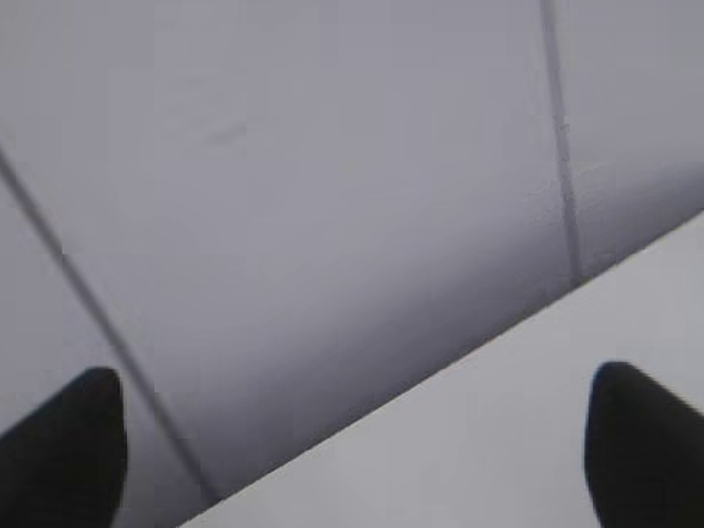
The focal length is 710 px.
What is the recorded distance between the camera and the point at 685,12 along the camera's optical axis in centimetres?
59.7

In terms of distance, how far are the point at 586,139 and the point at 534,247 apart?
0.11m

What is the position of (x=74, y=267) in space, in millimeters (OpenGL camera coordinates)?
(-184, -2, -470)

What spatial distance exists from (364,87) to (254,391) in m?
0.26

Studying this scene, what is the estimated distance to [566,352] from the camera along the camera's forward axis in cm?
57.4

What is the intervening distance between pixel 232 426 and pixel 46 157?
27.0cm

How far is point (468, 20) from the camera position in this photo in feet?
1.69

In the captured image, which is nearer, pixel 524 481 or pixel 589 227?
pixel 524 481

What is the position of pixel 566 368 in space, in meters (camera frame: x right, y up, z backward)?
(0.165, -0.080, -0.561)

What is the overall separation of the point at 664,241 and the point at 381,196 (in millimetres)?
275

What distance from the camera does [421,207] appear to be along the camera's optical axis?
1.905ft

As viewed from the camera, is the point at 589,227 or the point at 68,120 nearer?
the point at 68,120

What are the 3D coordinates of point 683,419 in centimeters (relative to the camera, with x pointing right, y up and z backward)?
(4.1, -1.9, -9.2)

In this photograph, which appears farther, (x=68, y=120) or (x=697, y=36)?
(x=697, y=36)

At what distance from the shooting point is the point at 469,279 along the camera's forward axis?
0.64 m

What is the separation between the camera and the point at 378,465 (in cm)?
52.9

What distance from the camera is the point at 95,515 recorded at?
0.320 feet

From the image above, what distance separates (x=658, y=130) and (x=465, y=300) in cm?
23.9

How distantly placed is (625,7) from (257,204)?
13.32 inches

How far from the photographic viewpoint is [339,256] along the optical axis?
0.57m

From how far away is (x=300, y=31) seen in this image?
1.525 ft
